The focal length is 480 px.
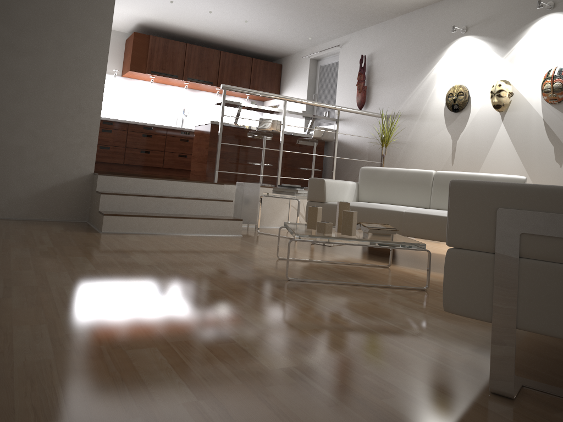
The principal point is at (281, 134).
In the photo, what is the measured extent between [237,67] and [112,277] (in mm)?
6459

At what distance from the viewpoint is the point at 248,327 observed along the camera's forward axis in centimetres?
171

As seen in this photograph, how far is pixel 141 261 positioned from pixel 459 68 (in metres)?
4.05

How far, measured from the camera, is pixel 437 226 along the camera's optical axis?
3.52 metres

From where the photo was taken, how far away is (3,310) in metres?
1.66

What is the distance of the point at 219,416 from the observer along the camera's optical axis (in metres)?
1.06

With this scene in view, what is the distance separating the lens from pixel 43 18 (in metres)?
4.30

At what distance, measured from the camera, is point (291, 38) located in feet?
25.3

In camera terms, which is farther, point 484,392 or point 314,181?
point 314,181

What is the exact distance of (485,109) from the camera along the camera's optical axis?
4973 millimetres

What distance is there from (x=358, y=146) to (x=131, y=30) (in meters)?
4.26

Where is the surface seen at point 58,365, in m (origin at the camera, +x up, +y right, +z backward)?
(-0.60, -0.58, -1.25)

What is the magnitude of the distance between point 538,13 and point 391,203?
7.57ft

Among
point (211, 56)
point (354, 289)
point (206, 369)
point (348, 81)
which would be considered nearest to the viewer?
point (206, 369)

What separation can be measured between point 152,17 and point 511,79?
5.07 metres

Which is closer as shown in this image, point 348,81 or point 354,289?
point 354,289

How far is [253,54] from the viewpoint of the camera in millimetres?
8912

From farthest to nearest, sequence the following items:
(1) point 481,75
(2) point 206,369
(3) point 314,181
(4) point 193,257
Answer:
1. (1) point 481,75
2. (3) point 314,181
3. (4) point 193,257
4. (2) point 206,369

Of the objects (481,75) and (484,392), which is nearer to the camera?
(484,392)

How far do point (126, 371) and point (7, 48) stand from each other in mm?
3754

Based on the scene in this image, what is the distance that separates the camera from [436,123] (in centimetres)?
553

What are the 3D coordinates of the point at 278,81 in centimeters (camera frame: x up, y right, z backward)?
(97, -6, -889)

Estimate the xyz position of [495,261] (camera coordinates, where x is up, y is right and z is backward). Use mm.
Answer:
(-356, 597, -1342)
